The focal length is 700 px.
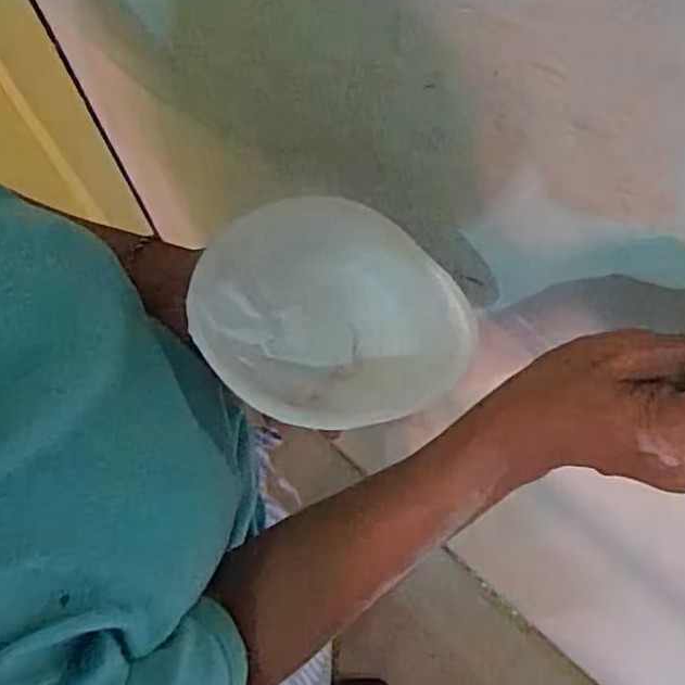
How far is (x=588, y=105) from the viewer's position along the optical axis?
286 mm

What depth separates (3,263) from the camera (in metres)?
0.294

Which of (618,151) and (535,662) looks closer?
(618,151)

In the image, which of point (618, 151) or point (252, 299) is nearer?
point (618, 151)

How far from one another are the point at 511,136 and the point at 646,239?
0.256 ft

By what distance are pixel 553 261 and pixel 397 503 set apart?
0.509 feet

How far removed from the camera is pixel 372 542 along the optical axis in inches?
13.37

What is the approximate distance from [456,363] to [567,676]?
3.363 ft

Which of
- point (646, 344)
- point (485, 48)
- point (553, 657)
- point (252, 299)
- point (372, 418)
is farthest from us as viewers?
point (553, 657)

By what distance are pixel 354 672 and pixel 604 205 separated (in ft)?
3.868

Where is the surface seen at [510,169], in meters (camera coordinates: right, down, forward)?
(0.084, -0.087, 0.349)

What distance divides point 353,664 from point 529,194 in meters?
1.160

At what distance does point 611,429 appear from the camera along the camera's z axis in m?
0.274

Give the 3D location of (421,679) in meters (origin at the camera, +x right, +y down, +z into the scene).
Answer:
(0.139, 0.592, 1.252)

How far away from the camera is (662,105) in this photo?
0.260m

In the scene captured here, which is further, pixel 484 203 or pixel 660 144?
pixel 484 203

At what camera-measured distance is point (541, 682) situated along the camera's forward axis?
47.05 inches

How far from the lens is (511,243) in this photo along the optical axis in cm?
39.3

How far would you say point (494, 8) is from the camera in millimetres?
284

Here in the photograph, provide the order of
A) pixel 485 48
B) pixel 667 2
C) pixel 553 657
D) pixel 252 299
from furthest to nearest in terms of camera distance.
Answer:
pixel 553 657 > pixel 252 299 > pixel 485 48 > pixel 667 2

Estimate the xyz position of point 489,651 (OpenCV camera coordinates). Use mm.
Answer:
(256, 541, 1245)

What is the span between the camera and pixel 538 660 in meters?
1.211

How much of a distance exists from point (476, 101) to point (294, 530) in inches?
9.26
